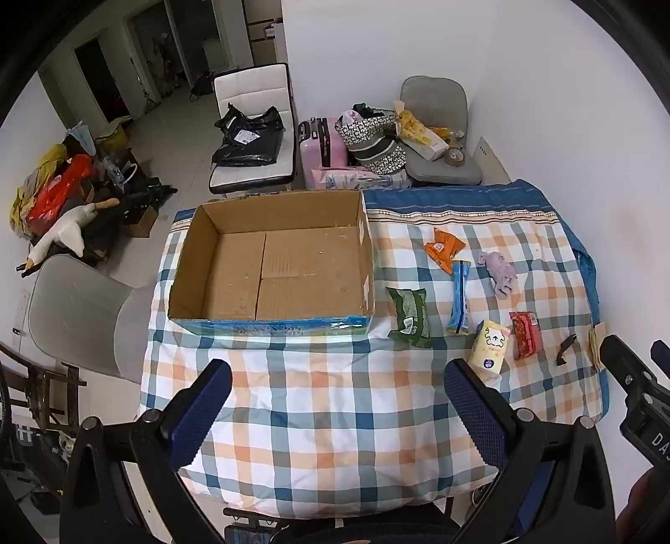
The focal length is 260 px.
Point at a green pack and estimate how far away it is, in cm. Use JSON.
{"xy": [408, 312], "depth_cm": 42.7}
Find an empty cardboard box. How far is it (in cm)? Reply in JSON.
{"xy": [271, 268], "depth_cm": 50.9}
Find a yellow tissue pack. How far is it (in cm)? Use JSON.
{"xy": [489, 345], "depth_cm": 39.8}
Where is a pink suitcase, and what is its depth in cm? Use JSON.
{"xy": [320, 144], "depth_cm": 108.1}
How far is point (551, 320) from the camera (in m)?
0.45
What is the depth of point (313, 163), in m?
1.16
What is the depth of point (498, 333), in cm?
40.6
